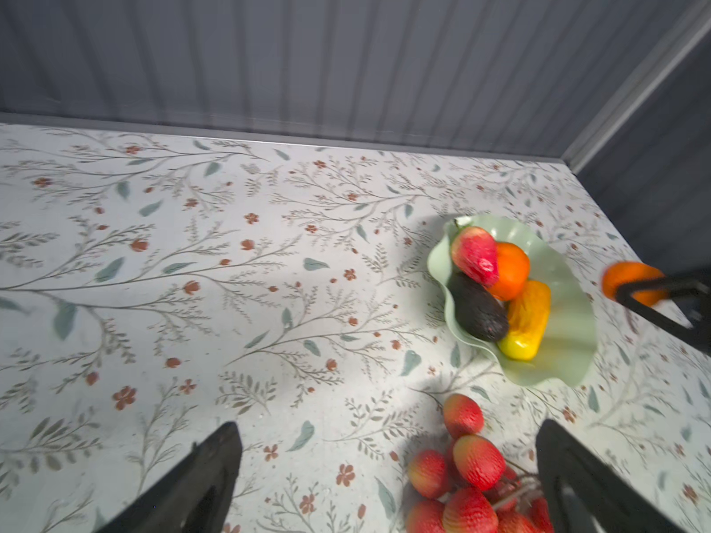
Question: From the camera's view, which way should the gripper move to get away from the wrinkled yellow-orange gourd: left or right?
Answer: left

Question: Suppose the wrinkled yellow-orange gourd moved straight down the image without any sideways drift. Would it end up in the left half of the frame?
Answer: no

